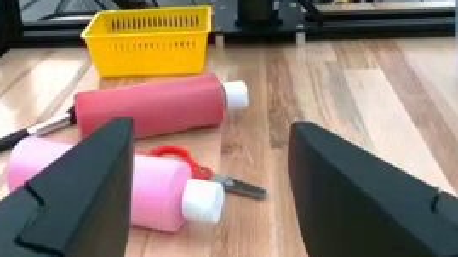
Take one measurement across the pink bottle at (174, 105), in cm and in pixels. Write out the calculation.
Actual size ≈ 16.3 cm
Edges: (78, 119), (248, 95)
Apparent size = √((248 − 78)² + (119 − 95)²) = 172 px
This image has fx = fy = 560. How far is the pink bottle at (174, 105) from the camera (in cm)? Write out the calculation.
Distance = focal length × actual size / apparent size = 560 × 16.3 / 172 = 53.1 cm
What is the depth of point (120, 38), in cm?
65.4
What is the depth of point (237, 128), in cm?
52.9
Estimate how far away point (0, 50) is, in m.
0.80
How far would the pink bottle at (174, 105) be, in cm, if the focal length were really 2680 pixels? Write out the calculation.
Distance = focal length × actual size / apparent size = 2680 × 16.3 / 172 = 254.0 cm
